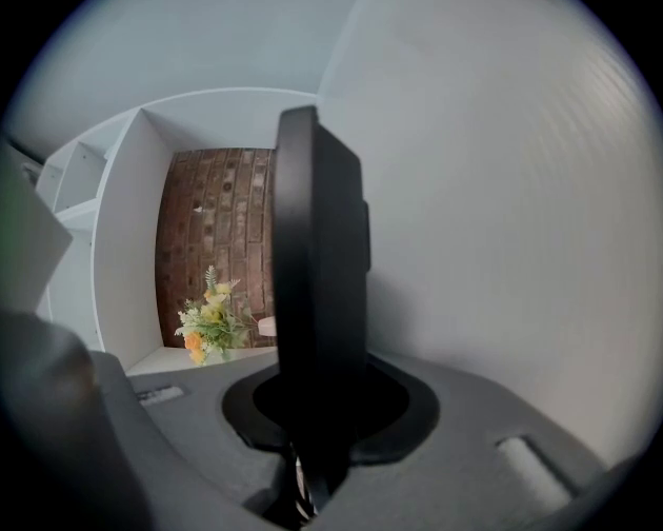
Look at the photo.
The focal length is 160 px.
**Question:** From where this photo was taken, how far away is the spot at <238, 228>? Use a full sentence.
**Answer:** The camera is separated from the spot at <238, 228> by 53.5 centimeters.

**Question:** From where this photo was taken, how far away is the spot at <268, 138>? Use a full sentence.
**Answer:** The camera is separated from the spot at <268, 138> by 44.7 centimeters.

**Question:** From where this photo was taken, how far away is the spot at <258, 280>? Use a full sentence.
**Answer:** The camera is separated from the spot at <258, 280> by 55.1 centimeters.

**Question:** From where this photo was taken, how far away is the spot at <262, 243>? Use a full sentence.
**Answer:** The camera is separated from the spot at <262, 243> by 56.1 centimeters.

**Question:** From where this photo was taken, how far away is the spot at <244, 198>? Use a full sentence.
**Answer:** The camera is separated from the spot at <244, 198> by 54.5 centimeters.

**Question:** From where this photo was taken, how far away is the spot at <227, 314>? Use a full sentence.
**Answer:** The camera is separated from the spot at <227, 314> by 31.6 centimeters.

